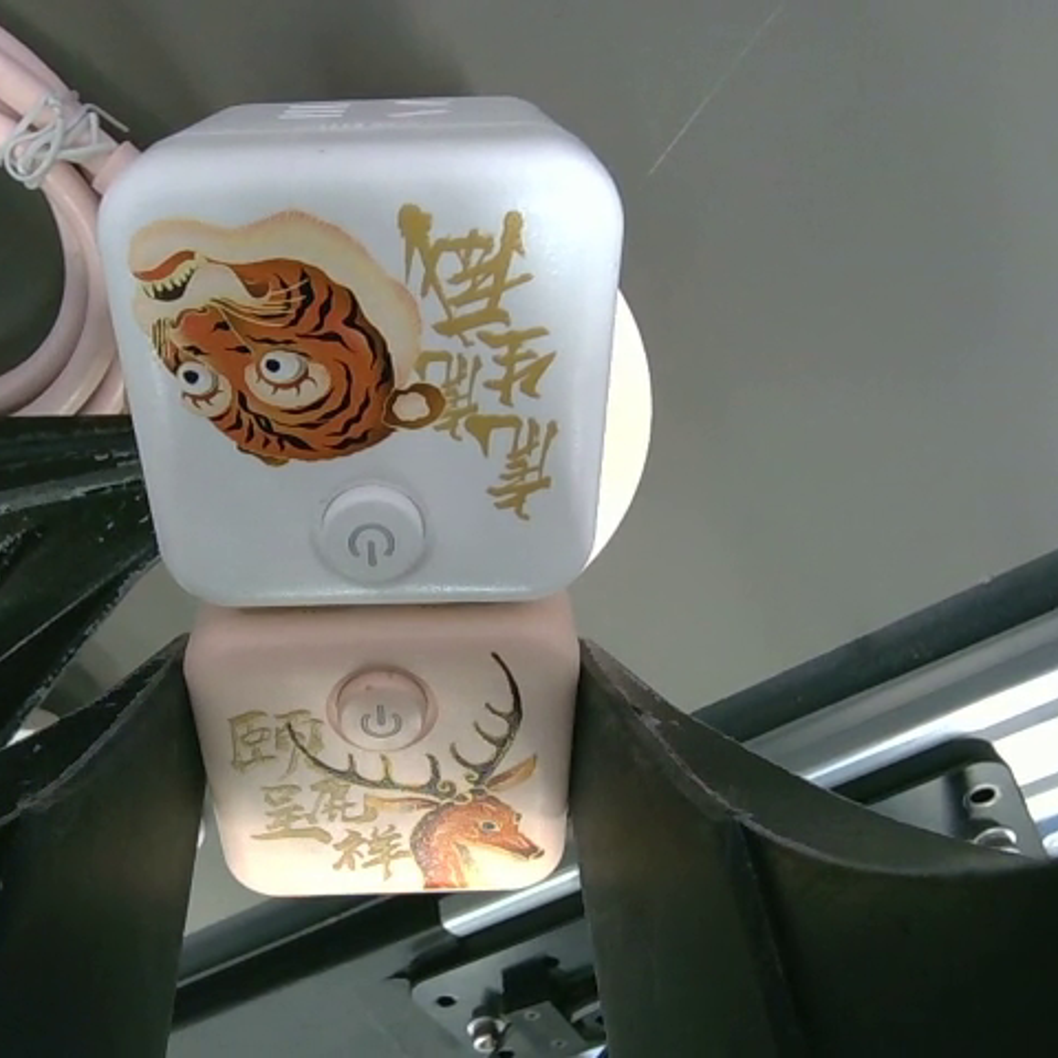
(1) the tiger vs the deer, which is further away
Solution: The deer
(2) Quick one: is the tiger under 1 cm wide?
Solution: No
